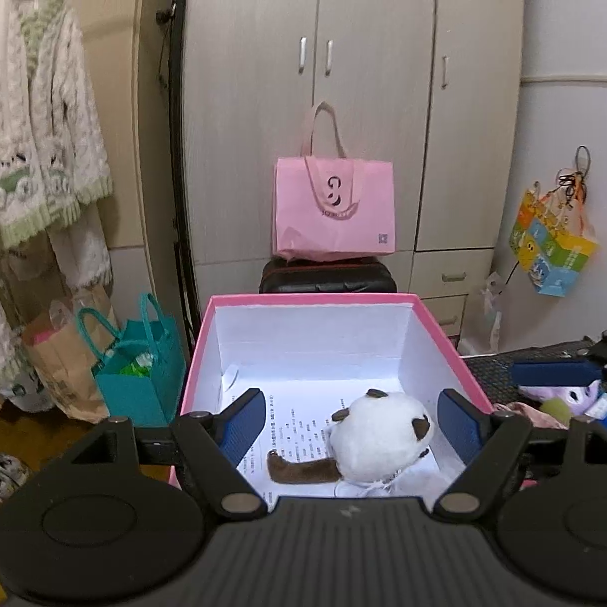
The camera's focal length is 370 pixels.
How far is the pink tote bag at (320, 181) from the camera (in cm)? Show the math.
Physical size ≈ 31.2 cm
Opposite edges: (274, 182), (393, 180)
Size in the image = √((393 − 274)² + (182 − 180)²) = 119 px
Depth = focal length × physical size / size in the image = 370 × 31.2 / 119 = 97.0 cm
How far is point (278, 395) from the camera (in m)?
0.38
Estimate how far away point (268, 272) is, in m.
0.97
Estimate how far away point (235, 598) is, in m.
0.04
